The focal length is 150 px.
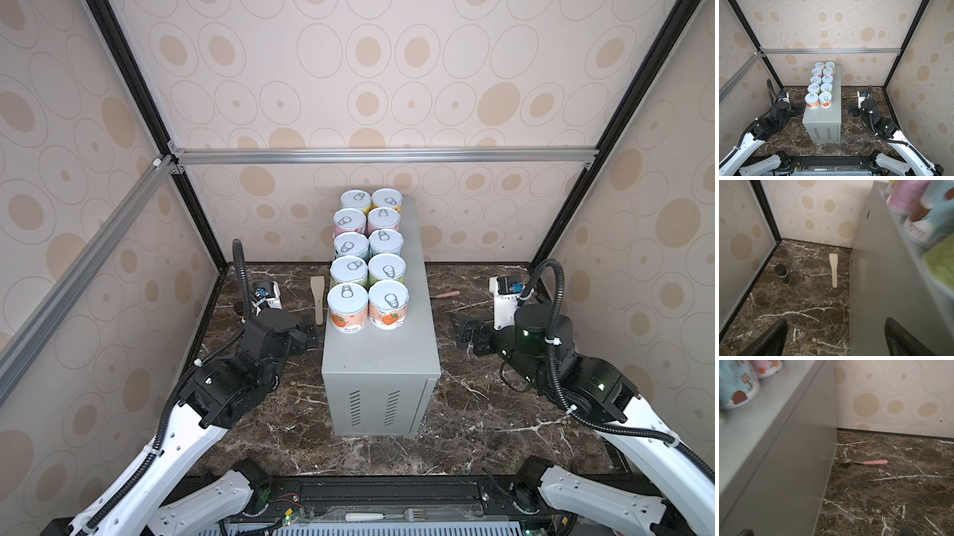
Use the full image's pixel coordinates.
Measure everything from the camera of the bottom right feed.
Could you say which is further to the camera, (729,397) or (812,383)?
(812,383)

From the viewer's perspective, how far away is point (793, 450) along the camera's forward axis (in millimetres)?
221

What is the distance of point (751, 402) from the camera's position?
19.0cm

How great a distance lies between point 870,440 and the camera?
0.626 m

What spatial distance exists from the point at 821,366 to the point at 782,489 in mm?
237

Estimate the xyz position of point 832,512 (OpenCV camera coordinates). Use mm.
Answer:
(-13, 184, 440)

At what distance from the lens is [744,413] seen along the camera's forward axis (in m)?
0.175

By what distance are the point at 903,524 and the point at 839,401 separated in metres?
0.471

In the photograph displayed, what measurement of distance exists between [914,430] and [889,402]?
0.165 metres

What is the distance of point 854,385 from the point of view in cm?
57.2

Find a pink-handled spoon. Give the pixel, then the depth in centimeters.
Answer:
[878, 462], 53.6 centimeters

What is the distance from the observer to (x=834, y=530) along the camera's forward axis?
16.11 inches

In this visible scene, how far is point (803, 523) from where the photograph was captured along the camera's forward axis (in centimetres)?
30.5

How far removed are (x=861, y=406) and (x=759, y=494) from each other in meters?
0.551

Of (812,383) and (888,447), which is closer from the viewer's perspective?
(812,383)

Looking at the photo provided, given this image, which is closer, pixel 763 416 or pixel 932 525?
pixel 763 416

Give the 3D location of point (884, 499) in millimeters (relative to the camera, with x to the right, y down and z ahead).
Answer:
(144, 149, 462)

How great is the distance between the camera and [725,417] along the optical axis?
0.173 meters
